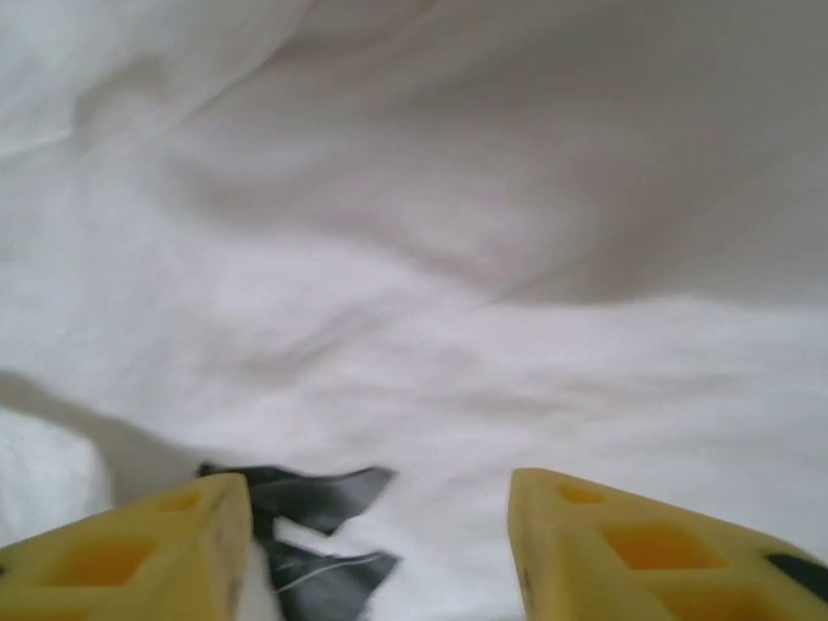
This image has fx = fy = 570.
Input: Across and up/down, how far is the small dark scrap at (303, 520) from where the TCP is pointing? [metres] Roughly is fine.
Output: left by 0.02 meters and down by 0.06 meters
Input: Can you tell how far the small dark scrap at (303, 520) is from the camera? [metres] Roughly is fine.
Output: about 0.16 meters
